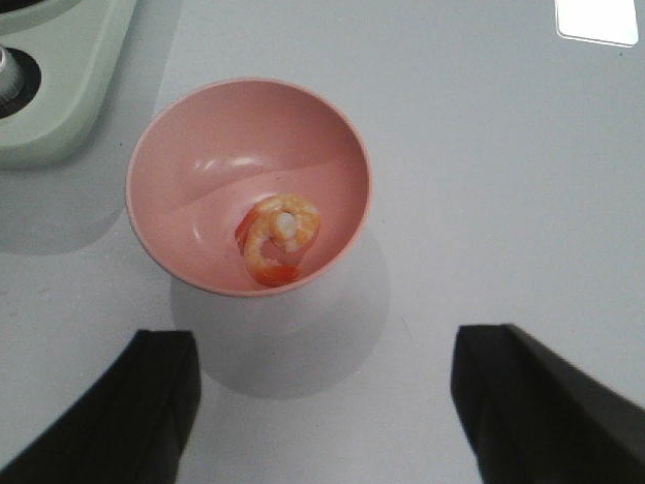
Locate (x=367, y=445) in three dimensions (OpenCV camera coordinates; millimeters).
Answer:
(25, 114, 293)

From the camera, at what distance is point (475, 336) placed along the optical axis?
110mm

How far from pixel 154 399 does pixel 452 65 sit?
1.200 feet

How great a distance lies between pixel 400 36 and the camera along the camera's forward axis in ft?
1.310

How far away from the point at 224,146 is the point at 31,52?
12.5 cm

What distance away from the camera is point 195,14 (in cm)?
39.6

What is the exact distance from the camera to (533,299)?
0.328m

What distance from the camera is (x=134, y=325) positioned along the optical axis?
1.018 feet

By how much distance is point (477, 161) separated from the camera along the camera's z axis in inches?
14.26

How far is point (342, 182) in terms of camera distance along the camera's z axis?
0.314m

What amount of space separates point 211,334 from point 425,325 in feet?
0.432

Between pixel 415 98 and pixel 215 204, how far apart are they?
0.169 m

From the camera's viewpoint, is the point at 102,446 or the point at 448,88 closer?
the point at 102,446

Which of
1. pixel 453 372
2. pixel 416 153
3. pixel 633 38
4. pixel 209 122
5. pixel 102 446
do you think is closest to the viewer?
pixel 102 446

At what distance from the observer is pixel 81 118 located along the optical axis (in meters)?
0.301

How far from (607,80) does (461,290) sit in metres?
0.213

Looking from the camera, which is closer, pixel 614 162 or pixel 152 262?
pixel 152 262

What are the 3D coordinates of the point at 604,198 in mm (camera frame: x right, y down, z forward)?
(195, -31, 357)

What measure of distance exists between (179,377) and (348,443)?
0.705 ft

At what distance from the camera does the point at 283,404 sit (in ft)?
0.978

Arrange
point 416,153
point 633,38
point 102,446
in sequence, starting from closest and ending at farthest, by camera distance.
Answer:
point 102,446 → point 416,153 → point 633,38

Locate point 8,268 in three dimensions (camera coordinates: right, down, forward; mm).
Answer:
(-195, 16, 318)

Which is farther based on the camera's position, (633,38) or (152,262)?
(633,38)
